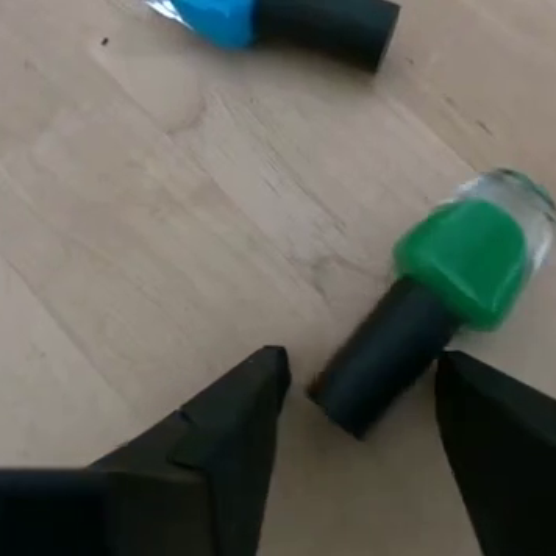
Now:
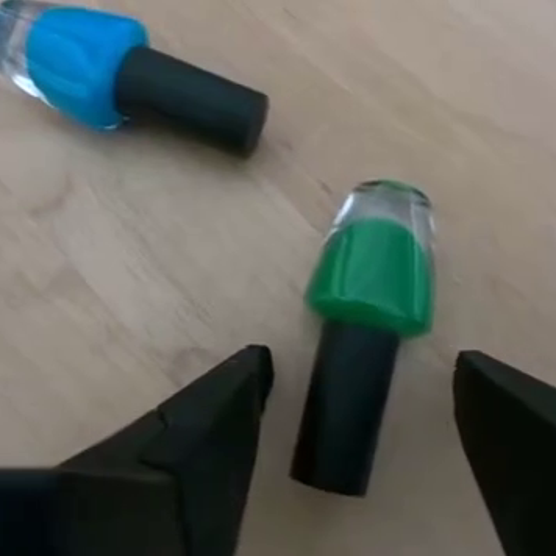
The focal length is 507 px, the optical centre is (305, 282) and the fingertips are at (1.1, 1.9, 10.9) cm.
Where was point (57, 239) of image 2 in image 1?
[194, 155]
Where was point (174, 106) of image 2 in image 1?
[310, 19]
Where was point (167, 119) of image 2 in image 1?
[298, 35]
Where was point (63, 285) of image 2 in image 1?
[203, 197]
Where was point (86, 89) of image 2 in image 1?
[226, 4]
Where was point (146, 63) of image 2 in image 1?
out of view
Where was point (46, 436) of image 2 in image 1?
[194, 337]
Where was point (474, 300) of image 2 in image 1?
out of view
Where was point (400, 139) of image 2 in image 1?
[523, 54]
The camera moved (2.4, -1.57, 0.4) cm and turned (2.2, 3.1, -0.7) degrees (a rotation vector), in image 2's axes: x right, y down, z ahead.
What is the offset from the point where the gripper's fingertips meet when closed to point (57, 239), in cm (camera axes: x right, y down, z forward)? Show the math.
Same point in image 1: (194, 155)
Lens distortion: small
Corrected for the turn = (194, 155) rotated by (-2.2, -3.1, 0.7) degrees = (167, 172)
Shift in x = 167 - 57 = 110 px
Pixels from centre = 167 - 305 = -138 px
Depth = (focal length · move right - pixels from centre · move ahead) / shift = (507 · 2.4 - (-138) · 0.4) / 110 = (1216.8 - (-55.2)) / 110 = 1272 / 110 = 11.6 cm
Right of the camera = (x - centre x) · depth / focal length = (57 - 305) · 11.6 / 507 = -5.7 cm
Down from the camera = (y - centre y) · depth / focal length = (239 - 282) · 11.6 / 507 = -1.0 cm
Offset = (right, down, depth) - fingertips = (-5.7, -1.0, 11.6) - (1.1, 1.9, 10.9) = (-6.8, -2.9, 0.7) cm
Would the fingertips close on that exact spot? no
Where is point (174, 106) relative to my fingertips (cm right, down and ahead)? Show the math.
Same point in image 1: (310, 19)
Lens distortion: small
Corrected for the turn = (310, 19) rotated by (-2.2, -3.1, 0.7) degrees = (286, 43)
Shift in x = 286 - 174 = 112 px
Pixels from centre = 286 - 305 = -19 px
Depth = (focal length · move right - pixels from centre · move ahead) / shift = (507 · 2.4 - (-19) · 0.4) / 112 = (1216.8 - (-7.6)) / 112 = 1224.4 / 112 = 10.9 cm
Right of the camera = (x - centre x) · depth / focal length = (174 - 305) · 10.9 / 507 = -2.8 cm
Down from the camera = (y - centre y) · depth / focal length = (106 - 282) · 10.9 / 507 = -3.8 cm
Offset = (right, down, depth) - fingertips = (-2.8, -3.8, 10.9) - (1.1, 1.9, 10.9) = (-3.9, -5.7, 0.0) cm
Would the fingertips close on that exact spot? no
